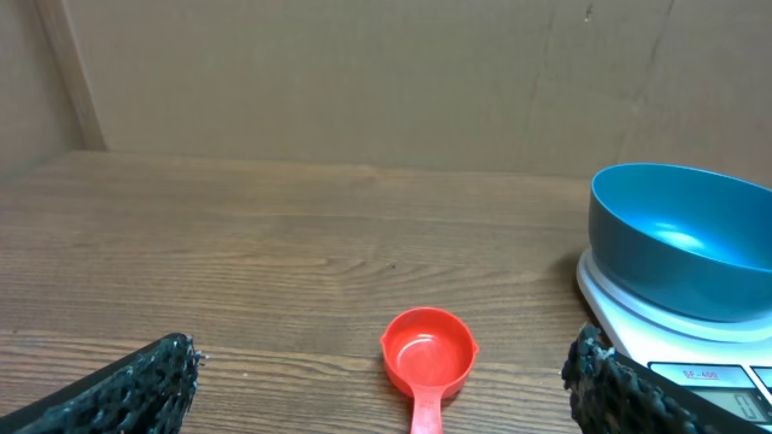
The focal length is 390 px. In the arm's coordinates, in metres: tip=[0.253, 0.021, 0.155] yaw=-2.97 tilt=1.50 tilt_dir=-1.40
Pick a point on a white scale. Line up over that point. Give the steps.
White scale: pixel (712, 356)
Where the gripper would land: below the picture
Gap right in the picture ≈ 0.240 m
Gap up in the picture ≈ 0.128 m
Picture right, in the arm's axes = (cos(yaw), sin(yaw)) = (cos(-2.97), sin(-2.97)) = (-0.985, -0.171)
Picture up, in the arm's axes = (-sin(yaw), cos(yaw)) = (0.171, -0.985)
Move = gap right × picture right + gap up × picture up = 0.240 × (-0.985, -0.171) + 0.128 × (0.171, -0.985) = (-0.215, -0.167) m
Goal = tip + move = (0.253, 0.021) + (-0.215, -0.167) = (0.038, -0.146) m
Length of the move = √((-0.215)² + (-0.167)²) = 0.272 m
Already lined up (within 0.02 m)? 0.272 ≥ 0.02, so no
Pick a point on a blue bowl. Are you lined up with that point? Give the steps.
Blue bowl: pixel (679, 217)
Where the gripper would land: below the picture
Gap right in the picture ≈ 0.287 m
Gap up in the picture ≈ 0.262 m
Picture right, in the arm's axes = (cos(yaw), sin(yaw)) = (cos(-2.97), sin(-2.97)) = (-0.985, -0.171)
Picture up, in the arm's axes = (-sin(yaw), cos(yaw)) = (0.171, -0.985)
Move = gap right × picture right + gap up × picture up = 0.287 × (-0.985, -0.171) + 0.262 × (0.171, -0.985) = (-0.238, -0.307) m
Goal = tip + move = (0.253, 0.021) + (-0.238, -0.307) = (0.015, -0.286) m
Length of the move = √((-0.238)² + (-0.307)²) = 0.388 m
Lined up (within 0.02 m)? 0.388 ≥ 0.02, so no
